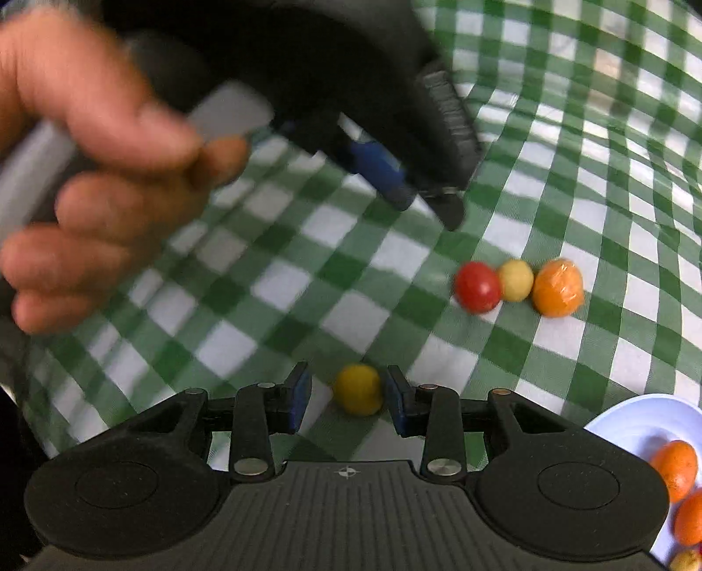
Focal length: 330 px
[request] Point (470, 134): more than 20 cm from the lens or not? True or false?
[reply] False
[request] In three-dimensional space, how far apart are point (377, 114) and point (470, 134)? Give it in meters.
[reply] ~0.030 m
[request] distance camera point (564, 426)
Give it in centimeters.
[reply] ~6.4 cm
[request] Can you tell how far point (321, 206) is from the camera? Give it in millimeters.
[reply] ~266 mm
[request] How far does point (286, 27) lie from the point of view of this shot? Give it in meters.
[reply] ~0.057 m
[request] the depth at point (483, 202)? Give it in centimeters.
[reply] ~24.8 cm
